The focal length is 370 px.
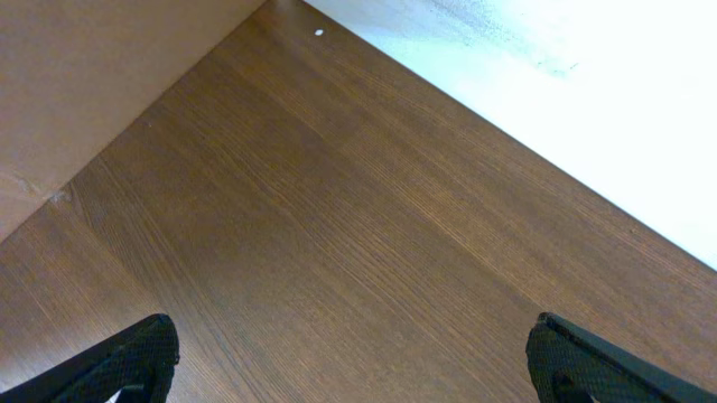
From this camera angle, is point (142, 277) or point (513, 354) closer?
point (513, 354)

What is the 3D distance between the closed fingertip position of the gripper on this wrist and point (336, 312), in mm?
319

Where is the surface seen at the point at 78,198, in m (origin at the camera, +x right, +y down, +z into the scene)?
(-0.367, -0.005, 0.470)

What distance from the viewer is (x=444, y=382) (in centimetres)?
37.2

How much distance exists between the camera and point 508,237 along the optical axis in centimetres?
41.3

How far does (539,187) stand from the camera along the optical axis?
0.43 meters

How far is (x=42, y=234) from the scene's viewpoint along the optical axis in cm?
45.8

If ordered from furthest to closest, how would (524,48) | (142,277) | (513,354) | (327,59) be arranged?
(327,59) → (142,277) → (513,354) → (524,48)

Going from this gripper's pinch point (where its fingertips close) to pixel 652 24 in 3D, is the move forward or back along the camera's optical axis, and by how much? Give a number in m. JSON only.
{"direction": "forward", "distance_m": 0.148}

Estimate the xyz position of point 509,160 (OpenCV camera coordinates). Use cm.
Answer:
(18.1, -5.1, 44.1)

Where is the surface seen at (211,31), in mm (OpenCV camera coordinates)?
(-210, -240, 508)

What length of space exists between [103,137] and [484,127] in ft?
1.64

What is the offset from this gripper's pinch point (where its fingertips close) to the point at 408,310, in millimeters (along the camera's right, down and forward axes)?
(54, 84, 301)

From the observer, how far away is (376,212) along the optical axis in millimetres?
434

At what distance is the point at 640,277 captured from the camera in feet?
1.28

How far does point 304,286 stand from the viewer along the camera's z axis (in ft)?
1.35

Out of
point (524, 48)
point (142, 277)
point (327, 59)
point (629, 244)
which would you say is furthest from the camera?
point (327, 59)

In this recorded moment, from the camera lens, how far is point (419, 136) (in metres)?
0.46

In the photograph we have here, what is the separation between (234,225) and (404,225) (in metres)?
0.20

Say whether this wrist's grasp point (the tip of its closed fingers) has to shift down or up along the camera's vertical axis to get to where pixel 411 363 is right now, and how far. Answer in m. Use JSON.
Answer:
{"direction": "down", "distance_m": 0.135}

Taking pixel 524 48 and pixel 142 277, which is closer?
pixel 524 48

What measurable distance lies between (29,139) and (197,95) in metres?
0.19

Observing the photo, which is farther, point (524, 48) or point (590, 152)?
point (590, 152)

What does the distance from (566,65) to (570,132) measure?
0.282ft

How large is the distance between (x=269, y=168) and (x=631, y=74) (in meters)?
0.38

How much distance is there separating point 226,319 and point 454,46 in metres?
0.40

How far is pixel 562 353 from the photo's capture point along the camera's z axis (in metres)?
0.08
